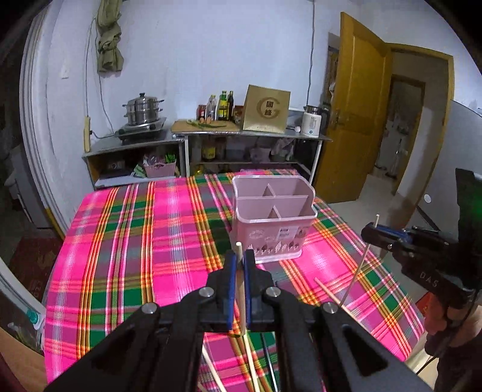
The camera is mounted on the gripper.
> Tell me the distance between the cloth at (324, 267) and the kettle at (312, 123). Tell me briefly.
1.161 m or so.
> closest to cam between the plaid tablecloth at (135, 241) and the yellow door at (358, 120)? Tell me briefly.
The plaid tablecloth is closest.
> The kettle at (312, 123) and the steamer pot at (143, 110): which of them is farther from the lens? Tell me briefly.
I'd go with the kettle.
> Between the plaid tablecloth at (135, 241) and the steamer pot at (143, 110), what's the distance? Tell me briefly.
1.034 m
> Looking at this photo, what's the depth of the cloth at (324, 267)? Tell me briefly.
About 0.345 m.
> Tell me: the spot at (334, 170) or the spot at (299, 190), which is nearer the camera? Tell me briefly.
The spot at (299, 190) sits closer.
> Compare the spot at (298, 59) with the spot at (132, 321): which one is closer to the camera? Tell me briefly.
I'd say the spot at (132, 321).
